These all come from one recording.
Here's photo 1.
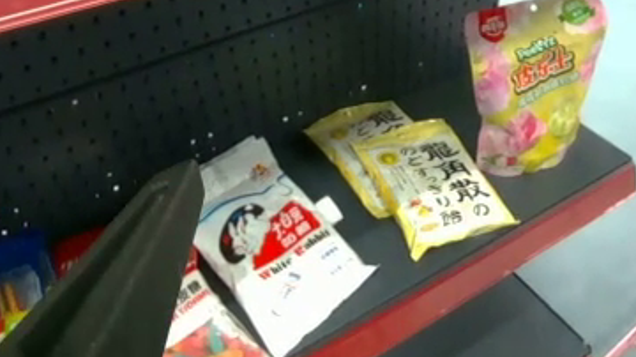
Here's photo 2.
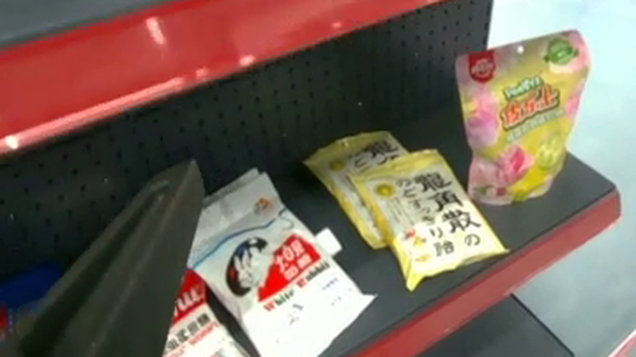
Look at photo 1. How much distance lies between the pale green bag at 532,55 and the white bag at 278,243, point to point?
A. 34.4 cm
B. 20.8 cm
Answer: A
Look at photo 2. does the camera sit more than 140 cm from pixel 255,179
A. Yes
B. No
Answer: B
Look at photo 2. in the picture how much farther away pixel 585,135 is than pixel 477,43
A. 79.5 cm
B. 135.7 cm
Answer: A
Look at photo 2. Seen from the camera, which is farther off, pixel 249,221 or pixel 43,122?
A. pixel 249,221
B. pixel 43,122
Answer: A
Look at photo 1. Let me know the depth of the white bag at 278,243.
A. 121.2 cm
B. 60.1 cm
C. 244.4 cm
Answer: B
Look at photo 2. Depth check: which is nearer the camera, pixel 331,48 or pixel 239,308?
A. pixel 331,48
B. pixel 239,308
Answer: B
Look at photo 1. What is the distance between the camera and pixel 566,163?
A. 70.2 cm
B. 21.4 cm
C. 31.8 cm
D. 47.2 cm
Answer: A
